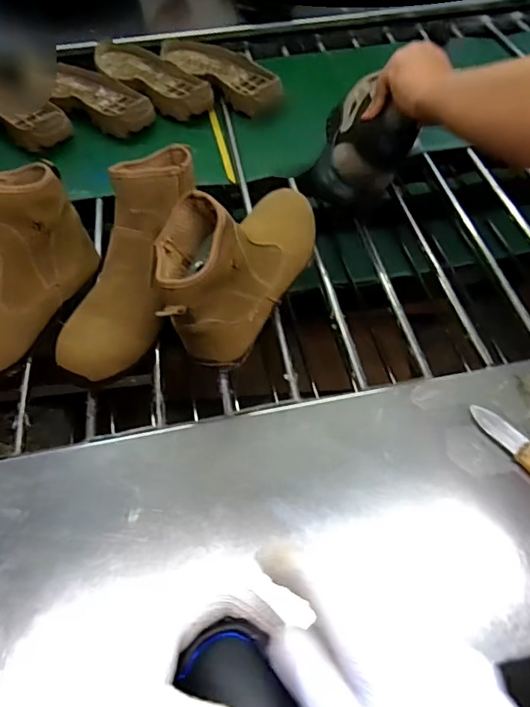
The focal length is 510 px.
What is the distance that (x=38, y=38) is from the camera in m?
1.121

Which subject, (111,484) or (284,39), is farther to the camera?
(284,39)

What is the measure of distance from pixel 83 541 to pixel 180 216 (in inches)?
11.88

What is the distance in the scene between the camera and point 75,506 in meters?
0.434

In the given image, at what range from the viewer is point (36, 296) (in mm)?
550

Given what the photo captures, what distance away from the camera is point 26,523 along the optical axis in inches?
16.82

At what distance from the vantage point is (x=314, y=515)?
0.431 meters

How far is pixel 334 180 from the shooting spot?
24.41 inches

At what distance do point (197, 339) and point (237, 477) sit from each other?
0.144 metres

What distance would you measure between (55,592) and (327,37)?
1047 millimetres

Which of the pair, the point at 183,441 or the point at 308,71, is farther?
the point at 308,71

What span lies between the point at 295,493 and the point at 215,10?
1.123m

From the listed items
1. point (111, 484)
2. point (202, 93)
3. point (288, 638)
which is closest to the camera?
point (288, 638)

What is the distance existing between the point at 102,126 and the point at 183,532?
2.172 ft

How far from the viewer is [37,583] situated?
15.77 inches

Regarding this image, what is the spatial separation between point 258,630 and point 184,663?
0.045 meters

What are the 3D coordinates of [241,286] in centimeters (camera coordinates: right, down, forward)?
(-2.4, -6.7, 51.6)

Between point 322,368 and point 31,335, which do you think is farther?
point 322,368

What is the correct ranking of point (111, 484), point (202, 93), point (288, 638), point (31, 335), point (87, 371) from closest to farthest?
point (288, 638) → point (111, 484) → point (87, 371) → point (31, 335) → point (202, 93)

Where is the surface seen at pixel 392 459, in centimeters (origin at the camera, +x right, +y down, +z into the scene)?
(11.5, 9.5, 46.1)

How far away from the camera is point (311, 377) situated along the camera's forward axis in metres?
0.918

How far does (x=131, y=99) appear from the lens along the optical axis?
2.753 feet

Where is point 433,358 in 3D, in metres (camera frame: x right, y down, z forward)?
(0.362, 0.010, 1.103)
